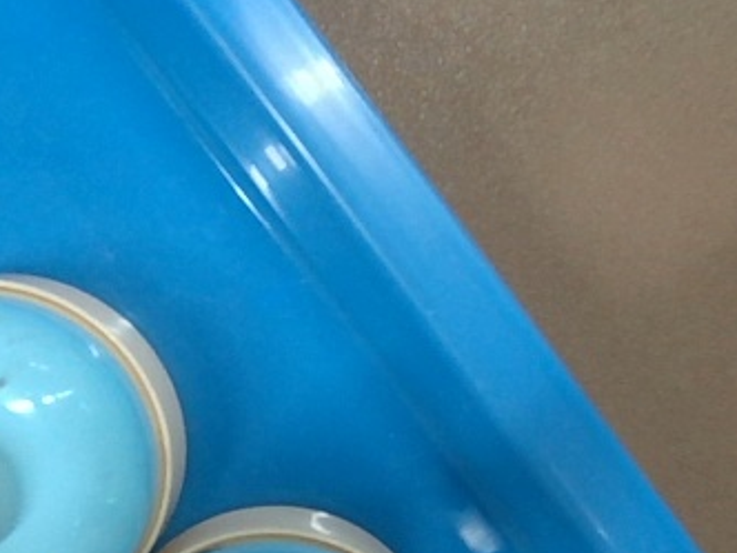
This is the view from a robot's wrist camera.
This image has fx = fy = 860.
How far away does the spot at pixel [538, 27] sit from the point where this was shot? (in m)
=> Depth: 0.164 m.
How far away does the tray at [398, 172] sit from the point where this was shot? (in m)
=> Depth: 0.132 m.
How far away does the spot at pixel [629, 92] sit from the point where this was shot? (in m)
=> Depth: 0.165 m.
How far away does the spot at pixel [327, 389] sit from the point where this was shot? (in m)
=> Depth: 0.162 m.
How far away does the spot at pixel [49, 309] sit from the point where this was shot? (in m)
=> Depth: 0.141 m.
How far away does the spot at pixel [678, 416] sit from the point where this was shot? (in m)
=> Depth: 0.167 m.
